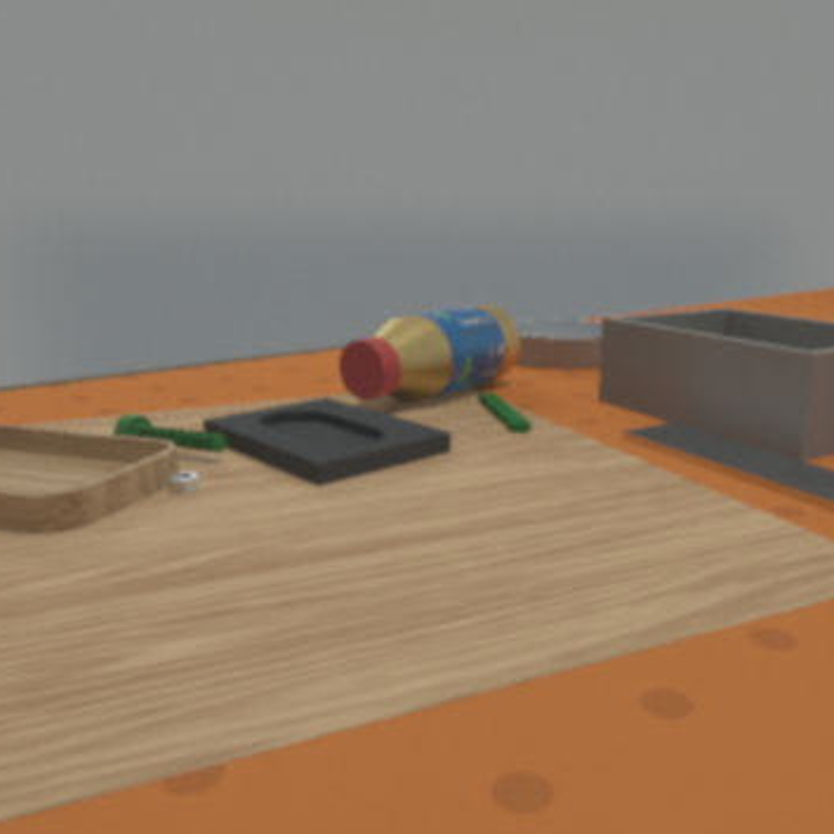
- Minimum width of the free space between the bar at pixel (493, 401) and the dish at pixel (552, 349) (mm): 98
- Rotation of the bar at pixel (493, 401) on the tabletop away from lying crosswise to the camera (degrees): 80
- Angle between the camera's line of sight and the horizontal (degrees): 14
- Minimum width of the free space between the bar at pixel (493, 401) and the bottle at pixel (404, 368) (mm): 14
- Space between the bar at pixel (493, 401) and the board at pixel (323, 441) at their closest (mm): 41
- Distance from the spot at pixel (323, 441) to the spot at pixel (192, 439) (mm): 54
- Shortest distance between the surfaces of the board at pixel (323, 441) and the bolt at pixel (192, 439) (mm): 8
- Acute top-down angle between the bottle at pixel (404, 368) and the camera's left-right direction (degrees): 51
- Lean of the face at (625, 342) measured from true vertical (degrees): 0
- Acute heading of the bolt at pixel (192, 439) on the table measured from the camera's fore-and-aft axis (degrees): 64
